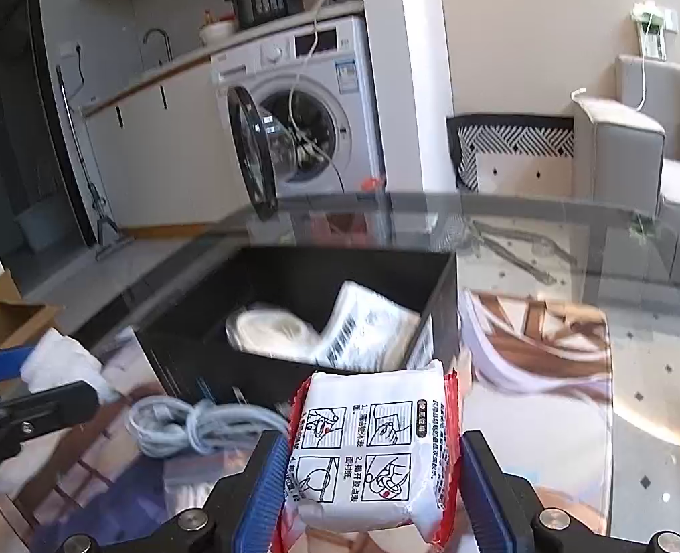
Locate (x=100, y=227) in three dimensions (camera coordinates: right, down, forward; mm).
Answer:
(-1436, -341, 2166)

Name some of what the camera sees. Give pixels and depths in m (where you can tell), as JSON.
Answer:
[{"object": "red-edged white packet", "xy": [370, 453], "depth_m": 0.104}, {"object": "bundled white cable", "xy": [193, 418]}, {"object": "bagged white coil", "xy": [273, 332], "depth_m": 0.268}, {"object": "barcoded white pouch", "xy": [366, 325], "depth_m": 0.243}]

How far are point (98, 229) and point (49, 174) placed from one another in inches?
36.30

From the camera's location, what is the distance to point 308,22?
3.948 feet

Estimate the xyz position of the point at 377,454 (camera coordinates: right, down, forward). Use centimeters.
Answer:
(1.0, 4.8, 10.3)

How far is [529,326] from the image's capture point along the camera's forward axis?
0.936ft

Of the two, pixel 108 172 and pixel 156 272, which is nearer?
pixel 156 272

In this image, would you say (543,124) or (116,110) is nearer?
(543,124)

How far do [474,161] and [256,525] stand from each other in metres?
1.80

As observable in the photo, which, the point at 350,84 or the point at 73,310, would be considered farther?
the point at 73,310

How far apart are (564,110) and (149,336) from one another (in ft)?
5.63

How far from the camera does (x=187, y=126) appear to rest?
170.2cm

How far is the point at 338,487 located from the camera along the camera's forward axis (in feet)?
0.32

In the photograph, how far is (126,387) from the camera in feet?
1.02

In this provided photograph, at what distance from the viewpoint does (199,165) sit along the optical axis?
179.6 cm

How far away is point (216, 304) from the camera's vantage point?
0.986 ft

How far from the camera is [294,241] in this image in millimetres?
531

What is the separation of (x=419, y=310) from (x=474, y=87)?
5.269 feet
